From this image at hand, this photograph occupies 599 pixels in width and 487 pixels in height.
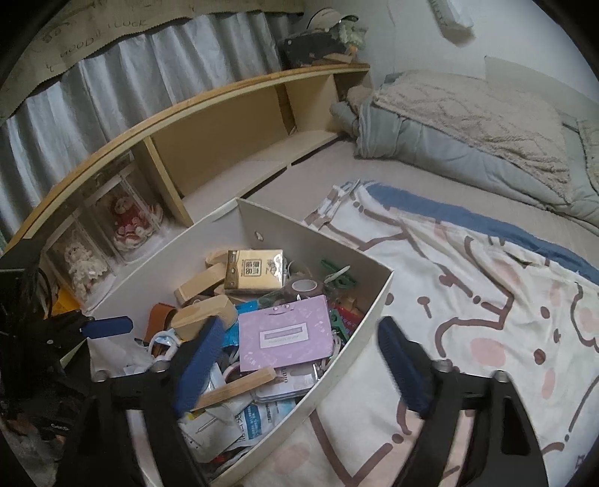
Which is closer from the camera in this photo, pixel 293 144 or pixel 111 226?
pixel 111 226

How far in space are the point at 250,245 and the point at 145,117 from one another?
0.615 m

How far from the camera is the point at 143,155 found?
0.409 meters

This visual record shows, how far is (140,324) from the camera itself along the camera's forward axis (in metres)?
0.276

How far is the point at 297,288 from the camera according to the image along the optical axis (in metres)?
0.260

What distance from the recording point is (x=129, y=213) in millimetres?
472

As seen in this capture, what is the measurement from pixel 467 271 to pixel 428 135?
43.3cm

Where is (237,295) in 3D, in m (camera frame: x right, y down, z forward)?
(-0.082, 0.048, 0.289)

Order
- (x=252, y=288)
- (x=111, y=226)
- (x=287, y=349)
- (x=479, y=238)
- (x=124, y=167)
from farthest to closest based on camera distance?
1. (x=111, y=226)
2. (x=124, y=167)
3. (x=479, y=238)
4. (x=252, y=288)
5. (x=287, y=349)

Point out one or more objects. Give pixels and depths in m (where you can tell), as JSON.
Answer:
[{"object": "purple card", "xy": [286, 333], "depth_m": 0.214}, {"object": "curtain", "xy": [150, 75]}, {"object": "patterned sheet", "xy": [487, 300], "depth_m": 0.259}]

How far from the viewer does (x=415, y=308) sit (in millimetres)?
294

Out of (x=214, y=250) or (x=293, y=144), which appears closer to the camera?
(x=214, y=250)

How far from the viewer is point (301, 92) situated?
79.0 cm

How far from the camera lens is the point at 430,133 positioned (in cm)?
51.0

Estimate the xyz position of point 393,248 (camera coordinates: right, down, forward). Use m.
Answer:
(0.157, -0.015, 0.371)

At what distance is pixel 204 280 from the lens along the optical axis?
302 mm

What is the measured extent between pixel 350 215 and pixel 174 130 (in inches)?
24.49

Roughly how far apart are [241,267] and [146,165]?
41.0 centimetres
